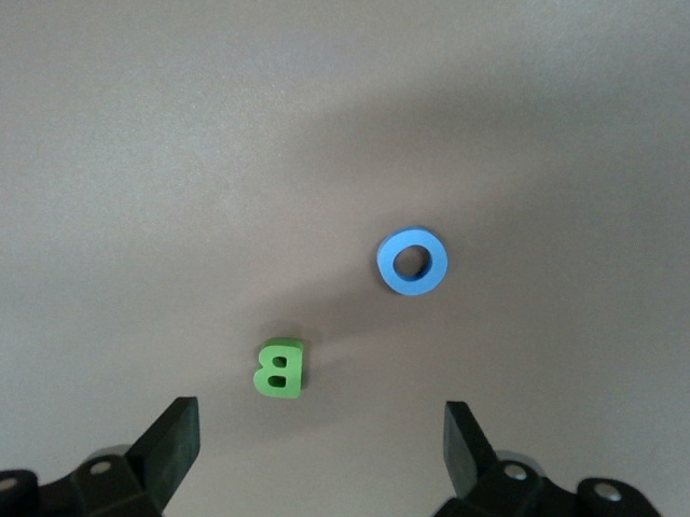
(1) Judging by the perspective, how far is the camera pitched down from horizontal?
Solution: 74°
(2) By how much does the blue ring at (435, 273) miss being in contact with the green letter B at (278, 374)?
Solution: 0.054m
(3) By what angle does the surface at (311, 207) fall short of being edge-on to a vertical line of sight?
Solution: 90°
